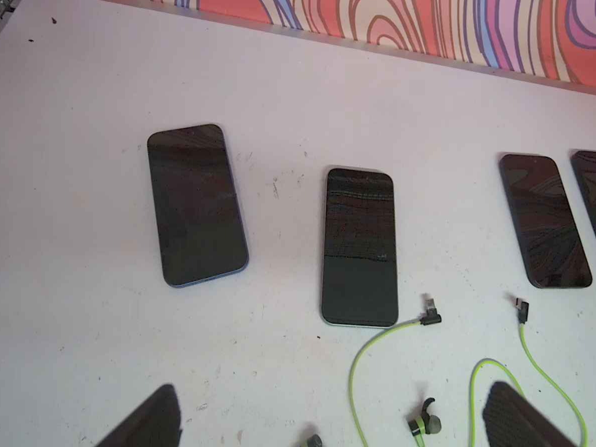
1. Figure out the length of the phone at (204,249). Roughly is fine.
147 millimetres.
2. Jaw opening for the phone at (204,249)? Roughly is fine.
72 millimetres.
3. What's the distance to the phone at (204,249) from the camera position? Roughly is fine.
295 millimetres.
